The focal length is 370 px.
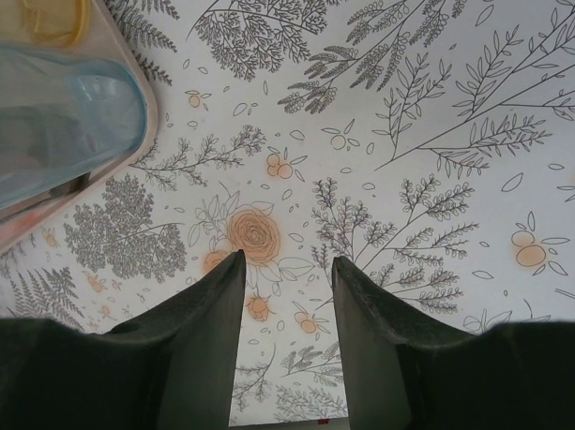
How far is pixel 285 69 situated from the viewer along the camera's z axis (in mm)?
199

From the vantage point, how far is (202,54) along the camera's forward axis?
0.707 ft

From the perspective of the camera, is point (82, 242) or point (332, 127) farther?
point (82, 242)

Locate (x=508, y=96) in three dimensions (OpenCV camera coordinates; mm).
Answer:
(99, -53, 163)

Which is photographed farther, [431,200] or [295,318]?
[295,318]

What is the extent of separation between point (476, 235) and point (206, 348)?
0.158m

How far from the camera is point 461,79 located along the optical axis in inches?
6.62

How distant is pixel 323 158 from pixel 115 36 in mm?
146

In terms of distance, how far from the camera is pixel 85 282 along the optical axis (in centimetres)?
33.5

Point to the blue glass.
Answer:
(56,124)

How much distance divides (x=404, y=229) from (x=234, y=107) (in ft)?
0.397

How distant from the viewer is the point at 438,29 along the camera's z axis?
0.542 feet

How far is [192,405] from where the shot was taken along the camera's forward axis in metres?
0.072

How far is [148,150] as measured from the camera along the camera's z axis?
10.02 inches

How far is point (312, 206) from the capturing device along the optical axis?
0.220m

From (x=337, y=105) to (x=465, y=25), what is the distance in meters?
0.068

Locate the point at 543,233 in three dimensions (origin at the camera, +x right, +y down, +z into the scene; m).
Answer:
(0.124, 0.009, 0.175)
